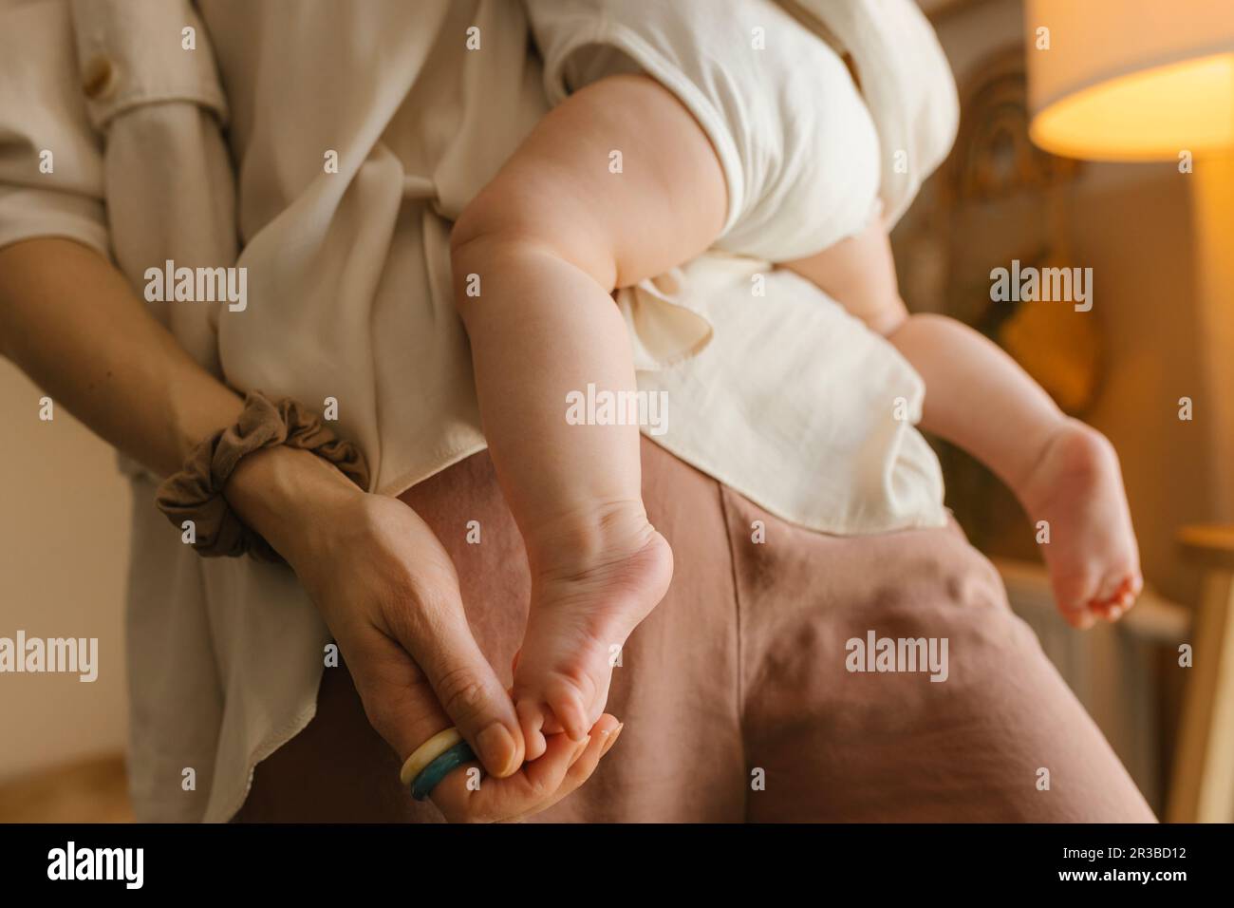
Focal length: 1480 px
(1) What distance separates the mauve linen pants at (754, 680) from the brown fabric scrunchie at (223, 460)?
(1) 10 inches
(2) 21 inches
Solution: (1) 10 inches
